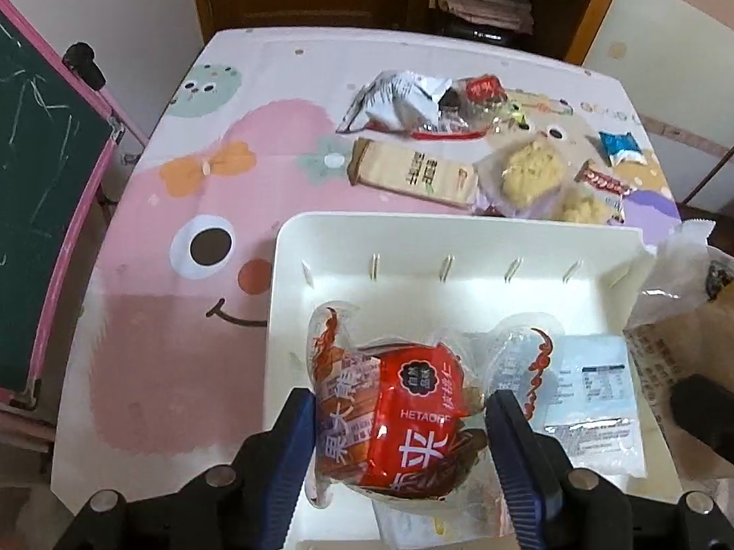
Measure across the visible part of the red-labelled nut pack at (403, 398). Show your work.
True size ≈ 4.1 cm
Opposite edges: (316, 405), (462, 394)
Apparent size = √((462 − 316)² + (405 − 394)²) = 146 px
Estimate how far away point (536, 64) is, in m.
0.521
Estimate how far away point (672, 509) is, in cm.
6.4
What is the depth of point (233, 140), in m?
0.403
